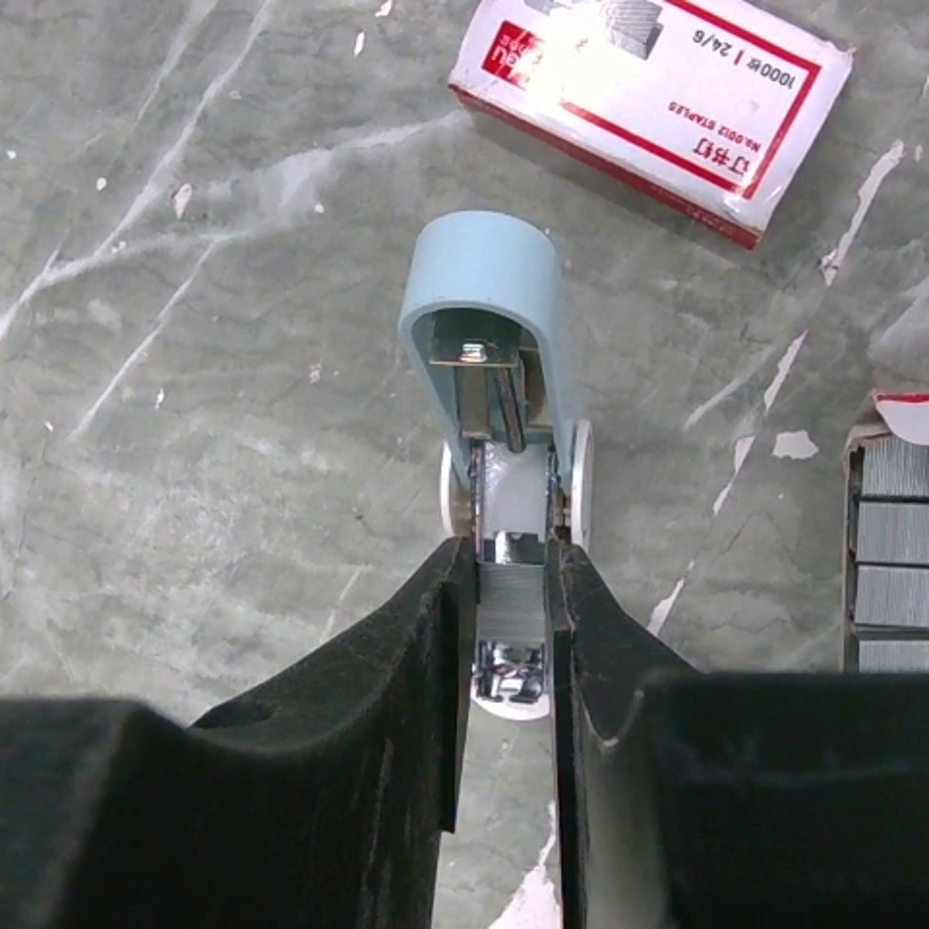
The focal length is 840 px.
Robot, how far forward along the gripper's axis is the red-and-white cardboard box seen at (x=676, y=88) from your fingertips in centimetres?
7.1 cm.
Horizontal alignment with the red-and-white cardboard box seen at (x=676, y=88) requires moving which way, left or right?
Right.
